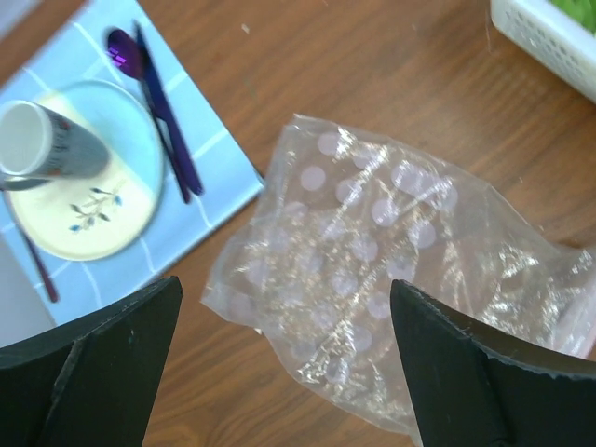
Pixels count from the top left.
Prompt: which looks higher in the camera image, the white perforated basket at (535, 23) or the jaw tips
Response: In the camera image, the white perforated basket at (535, 23) appears higher than the jaw tips.

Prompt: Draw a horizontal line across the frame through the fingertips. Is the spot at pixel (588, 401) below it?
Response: Yes.

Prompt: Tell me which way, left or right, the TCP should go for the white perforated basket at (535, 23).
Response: Going by the photo, right.

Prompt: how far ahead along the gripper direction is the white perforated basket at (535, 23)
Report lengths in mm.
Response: Around 183 mm forward.

